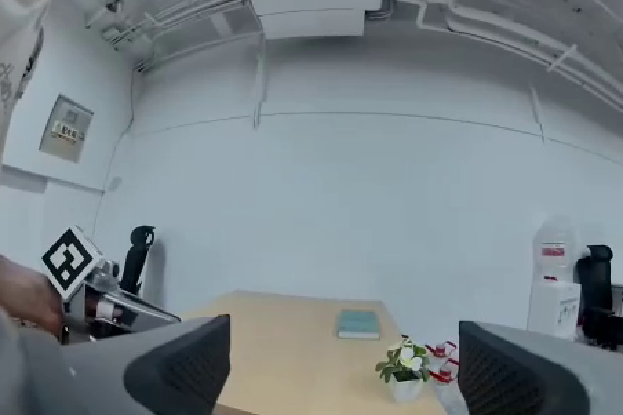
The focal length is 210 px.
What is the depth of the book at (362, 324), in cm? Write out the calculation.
Real size ≈ 17.0 cm
Edge pixels: (336, 324), (378, 324)
Size in pixels = 378 − 336 = 42 px
Distance from the camera = focal length × real size / size in pixels = 210 × 17.0 / 42 = 85.0 cm
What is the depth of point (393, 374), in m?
0.408
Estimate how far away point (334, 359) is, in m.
0.585
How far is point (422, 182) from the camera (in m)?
1.390
